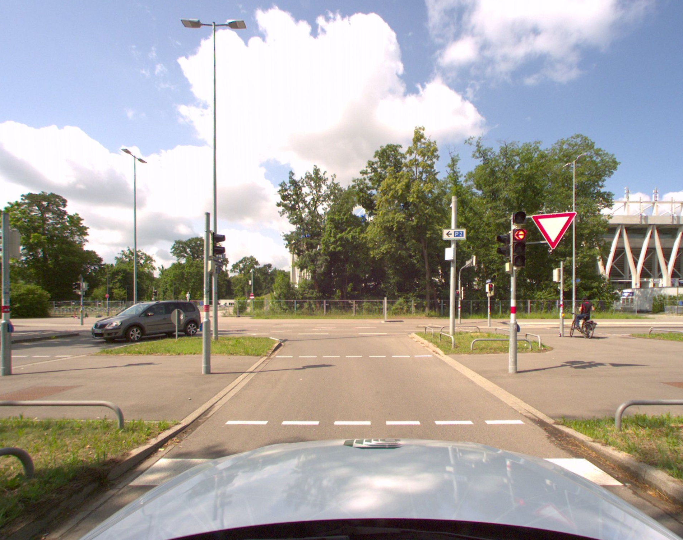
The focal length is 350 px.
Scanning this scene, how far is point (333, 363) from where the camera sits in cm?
880

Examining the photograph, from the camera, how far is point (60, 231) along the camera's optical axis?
6630 centimetres

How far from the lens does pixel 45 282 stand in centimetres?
6706

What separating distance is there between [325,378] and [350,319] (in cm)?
3003

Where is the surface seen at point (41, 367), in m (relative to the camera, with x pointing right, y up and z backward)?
(-7.25, -2.36, -8.86)

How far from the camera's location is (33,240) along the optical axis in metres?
63.0

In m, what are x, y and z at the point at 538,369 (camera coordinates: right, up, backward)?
(4.53, -2.23, -7.47)

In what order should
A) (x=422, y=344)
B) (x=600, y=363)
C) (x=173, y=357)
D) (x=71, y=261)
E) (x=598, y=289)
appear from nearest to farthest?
(x=600, y=363) → (x=173, y=357) → (x=422, y=344) → (x=598, y=289) → (x=71, y=261)

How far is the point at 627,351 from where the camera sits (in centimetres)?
974

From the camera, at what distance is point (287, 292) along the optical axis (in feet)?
142

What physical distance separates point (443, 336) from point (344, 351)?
4.93 m

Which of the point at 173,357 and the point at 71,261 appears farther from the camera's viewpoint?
the point at 71,261

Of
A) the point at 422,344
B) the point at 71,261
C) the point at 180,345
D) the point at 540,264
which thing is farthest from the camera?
the point at 71,261

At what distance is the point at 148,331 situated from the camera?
1519 cm

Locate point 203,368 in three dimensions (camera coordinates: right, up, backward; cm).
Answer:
(-319, -230, -825)

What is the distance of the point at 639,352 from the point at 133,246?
29551 mm

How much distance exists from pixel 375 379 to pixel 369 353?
3.69m

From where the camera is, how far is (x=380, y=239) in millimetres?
41525

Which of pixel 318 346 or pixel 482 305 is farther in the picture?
pixel 482 305

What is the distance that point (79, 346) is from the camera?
44.5ft

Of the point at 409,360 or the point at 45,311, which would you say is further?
the point at 45,311

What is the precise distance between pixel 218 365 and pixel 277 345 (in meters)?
3.78

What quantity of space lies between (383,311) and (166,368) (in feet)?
112
